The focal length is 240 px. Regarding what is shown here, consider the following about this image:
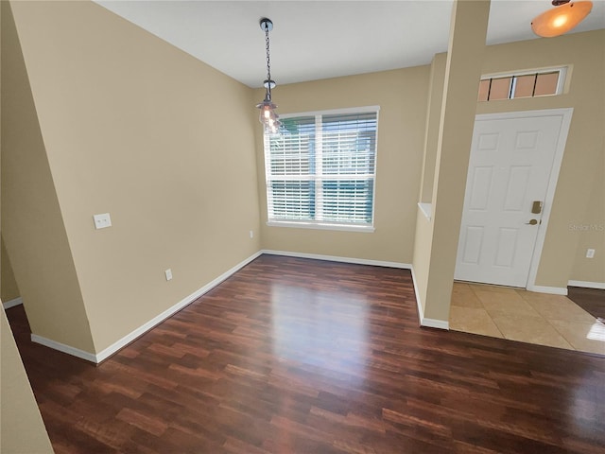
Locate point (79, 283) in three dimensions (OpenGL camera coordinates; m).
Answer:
(-1.67, -0.42, -1.82)

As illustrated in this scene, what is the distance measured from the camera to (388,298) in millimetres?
2844

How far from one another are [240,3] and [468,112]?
1.95 m

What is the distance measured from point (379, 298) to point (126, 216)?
271cm

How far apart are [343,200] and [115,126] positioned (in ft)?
9.49

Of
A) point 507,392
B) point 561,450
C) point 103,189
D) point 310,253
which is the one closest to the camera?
point 561,450

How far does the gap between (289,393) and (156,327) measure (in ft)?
5.08

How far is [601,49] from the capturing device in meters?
2.31

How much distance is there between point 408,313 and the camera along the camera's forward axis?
254 cm

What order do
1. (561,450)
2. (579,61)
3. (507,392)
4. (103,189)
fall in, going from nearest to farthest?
(561,450), (507,392), (103,189), (579,61)

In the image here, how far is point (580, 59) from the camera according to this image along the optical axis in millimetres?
2373

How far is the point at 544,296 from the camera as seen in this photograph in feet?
9.10

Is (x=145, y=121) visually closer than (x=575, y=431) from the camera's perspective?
No

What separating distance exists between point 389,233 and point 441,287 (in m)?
1.48

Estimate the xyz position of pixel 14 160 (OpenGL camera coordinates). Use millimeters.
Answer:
(-2021, 468, -1695)

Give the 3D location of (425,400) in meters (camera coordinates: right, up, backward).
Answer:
(0.81, -1.14, -1.59)

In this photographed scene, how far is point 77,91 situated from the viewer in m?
1.72

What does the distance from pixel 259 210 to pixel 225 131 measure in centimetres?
144

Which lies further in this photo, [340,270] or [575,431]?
[340,270]

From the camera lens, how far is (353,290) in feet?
9.94

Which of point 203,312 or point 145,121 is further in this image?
point 203,312

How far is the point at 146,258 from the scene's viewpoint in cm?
228

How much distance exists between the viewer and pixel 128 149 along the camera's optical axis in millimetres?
2074
